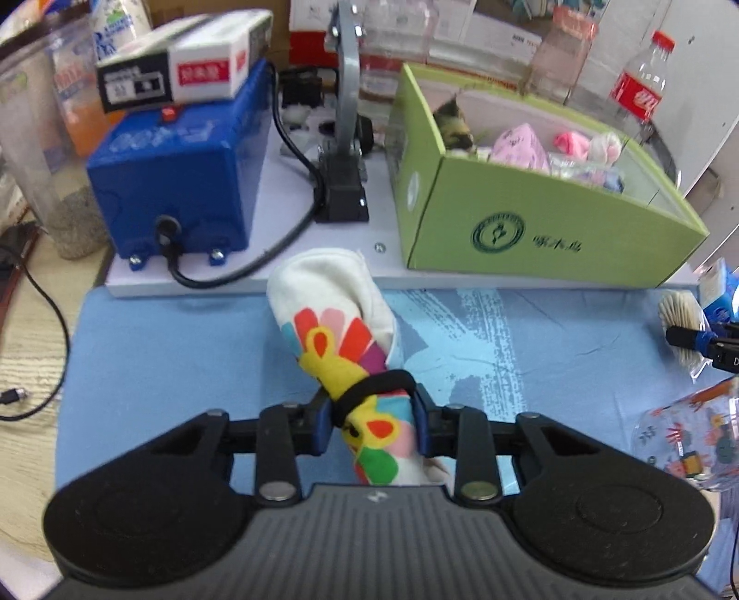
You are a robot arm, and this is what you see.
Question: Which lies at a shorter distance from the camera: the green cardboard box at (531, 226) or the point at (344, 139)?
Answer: The green cardboard box

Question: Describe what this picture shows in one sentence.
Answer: A black two-fingered gripper is over a blue work surface with a colourful patterned cloth item between its fingers, while a green box of small items, a blue box with a cable and several clear containers sit around it.

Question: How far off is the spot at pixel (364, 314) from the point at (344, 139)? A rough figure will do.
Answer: ~14cm

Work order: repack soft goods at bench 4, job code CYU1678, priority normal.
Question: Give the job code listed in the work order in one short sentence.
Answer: The job code is CYU1678.

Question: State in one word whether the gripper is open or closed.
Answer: Closed

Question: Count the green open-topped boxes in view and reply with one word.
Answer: One

